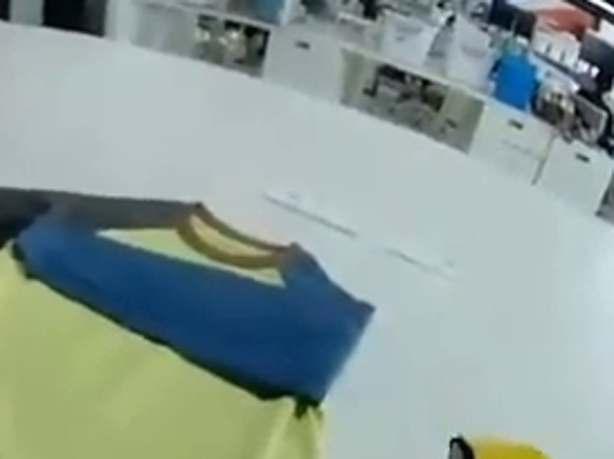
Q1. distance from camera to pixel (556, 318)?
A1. Estimated at 57.5 centimetres.

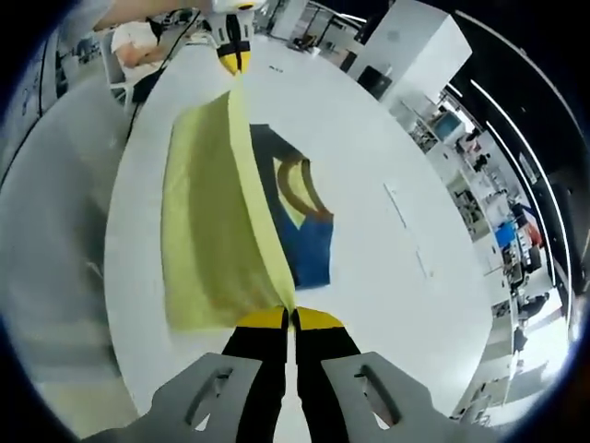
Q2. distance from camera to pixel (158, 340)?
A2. Estimated at 14.9 centimetres.

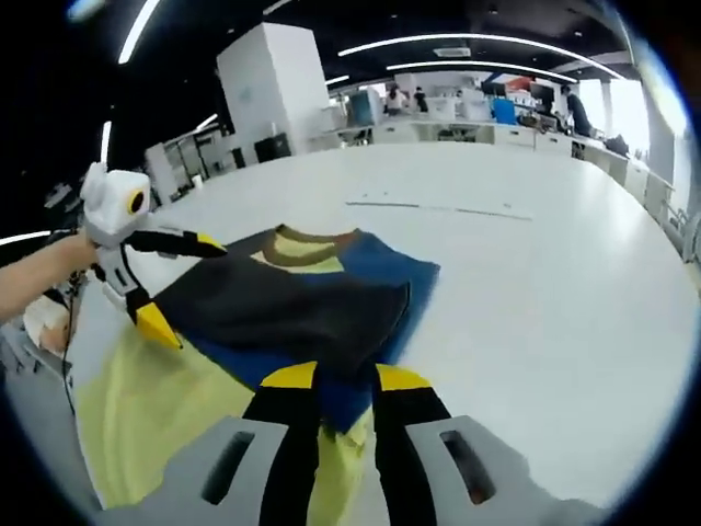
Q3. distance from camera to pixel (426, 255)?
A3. Estimated at 22.4 centimetres.

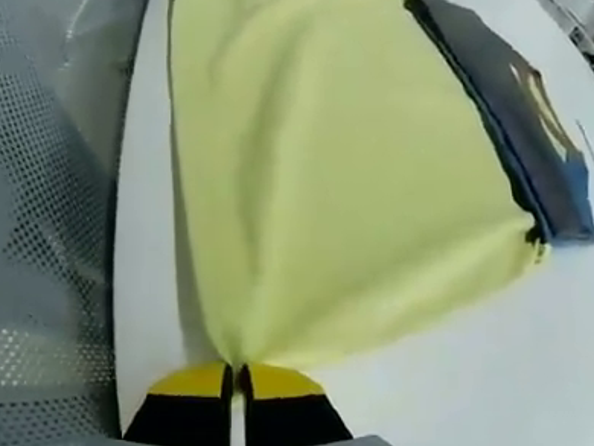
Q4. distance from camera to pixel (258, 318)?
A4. Estimated at 13.4 centimetres.

